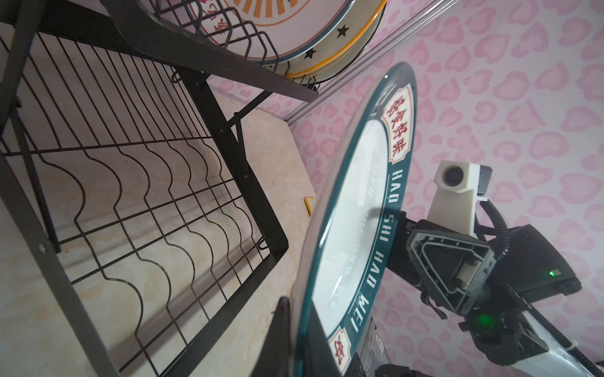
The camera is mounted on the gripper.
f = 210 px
1. Which is at less depth: the spot at <286, 77> or the spot at <278, 165>?
Looks like the spot at <286, 77>.
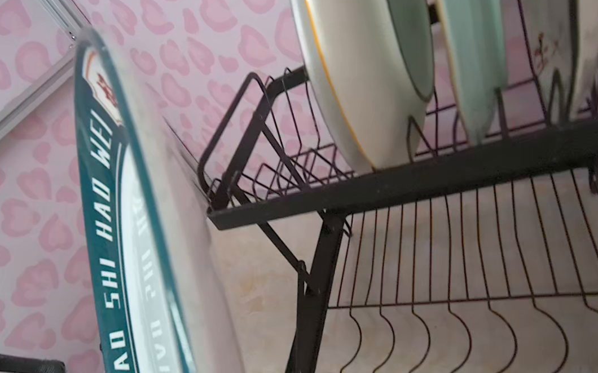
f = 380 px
2. Which is at less depth: the spot at <132, 212> or the spot at <384, 66>?
Looks like the spot at <132, 212>.
